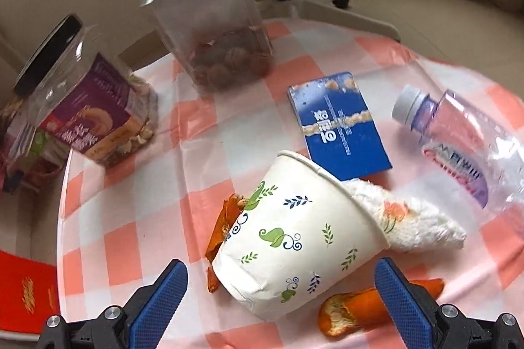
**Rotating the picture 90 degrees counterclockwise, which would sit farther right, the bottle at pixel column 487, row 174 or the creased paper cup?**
The creased paper cup.

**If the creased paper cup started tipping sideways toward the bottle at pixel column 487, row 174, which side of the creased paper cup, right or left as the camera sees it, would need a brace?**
Right.

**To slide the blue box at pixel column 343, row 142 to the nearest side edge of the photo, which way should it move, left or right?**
Right.

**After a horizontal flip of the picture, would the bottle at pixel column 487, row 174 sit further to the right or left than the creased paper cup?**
Left.

